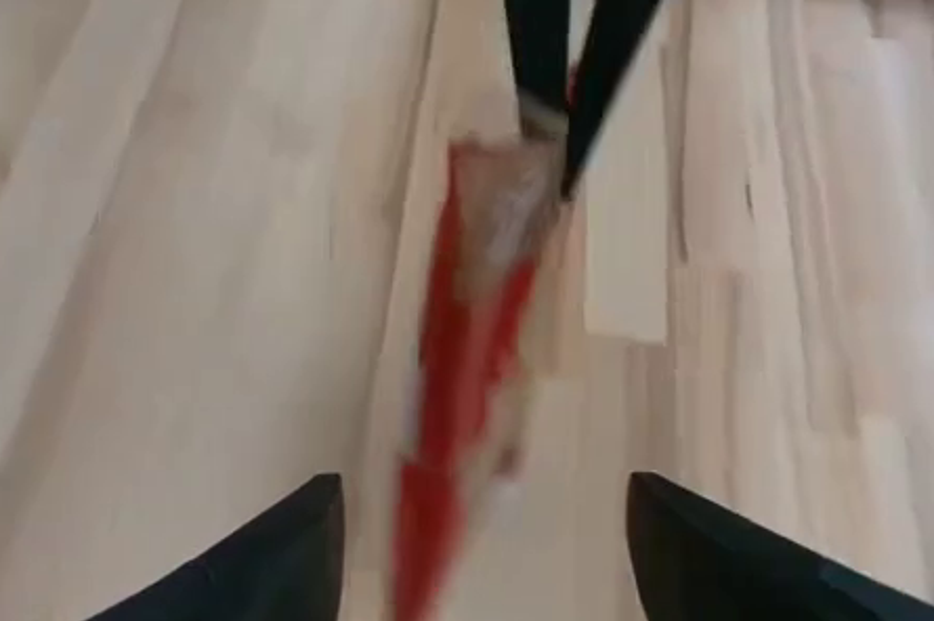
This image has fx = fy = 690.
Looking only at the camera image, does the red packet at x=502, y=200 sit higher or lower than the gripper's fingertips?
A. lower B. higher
B
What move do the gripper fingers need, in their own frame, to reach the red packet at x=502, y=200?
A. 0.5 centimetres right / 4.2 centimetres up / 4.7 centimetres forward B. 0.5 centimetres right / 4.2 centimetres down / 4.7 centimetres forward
A
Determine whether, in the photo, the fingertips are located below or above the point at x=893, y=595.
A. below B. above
B
